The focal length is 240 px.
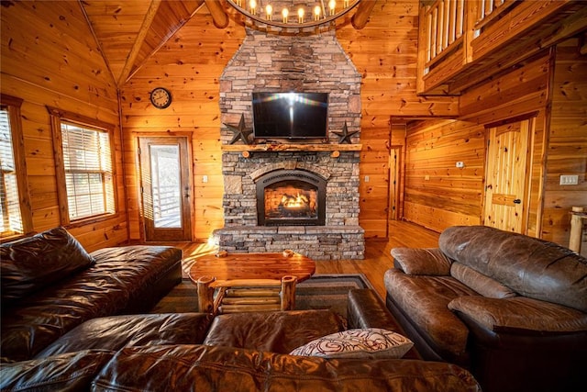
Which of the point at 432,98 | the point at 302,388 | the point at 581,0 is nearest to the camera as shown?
the point at 302,388

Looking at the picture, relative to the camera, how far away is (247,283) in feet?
6.66

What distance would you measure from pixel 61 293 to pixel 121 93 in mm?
3818

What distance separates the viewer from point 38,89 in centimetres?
289

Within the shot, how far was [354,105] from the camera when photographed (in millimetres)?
4027

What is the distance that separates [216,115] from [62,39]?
2109 millimetres

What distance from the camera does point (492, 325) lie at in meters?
1.19

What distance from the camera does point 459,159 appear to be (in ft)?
15.4

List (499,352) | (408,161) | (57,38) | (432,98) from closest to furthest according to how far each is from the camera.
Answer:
(499,352), (57,38), (432,98), (408,161)

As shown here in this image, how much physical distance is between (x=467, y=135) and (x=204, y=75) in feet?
16.1

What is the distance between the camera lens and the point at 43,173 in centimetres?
296

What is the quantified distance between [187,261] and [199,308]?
5.82 ft

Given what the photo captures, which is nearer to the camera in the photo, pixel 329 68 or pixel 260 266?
pixel 260 266

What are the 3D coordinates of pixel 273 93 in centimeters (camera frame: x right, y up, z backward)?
(-31, 163, -378)

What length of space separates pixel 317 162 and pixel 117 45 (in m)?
3.67

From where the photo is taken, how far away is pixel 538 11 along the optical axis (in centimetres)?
227

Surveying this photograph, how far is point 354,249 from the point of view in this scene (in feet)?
12.3

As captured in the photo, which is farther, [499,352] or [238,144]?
[238,144]

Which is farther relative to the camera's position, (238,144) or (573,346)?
(238,144)

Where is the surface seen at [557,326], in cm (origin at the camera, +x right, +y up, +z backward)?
(130, -64, -118)

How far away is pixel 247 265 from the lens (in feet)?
7.72

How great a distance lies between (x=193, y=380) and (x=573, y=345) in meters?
1.81

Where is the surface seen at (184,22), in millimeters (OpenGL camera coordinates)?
(-1832, 2922, -4023)
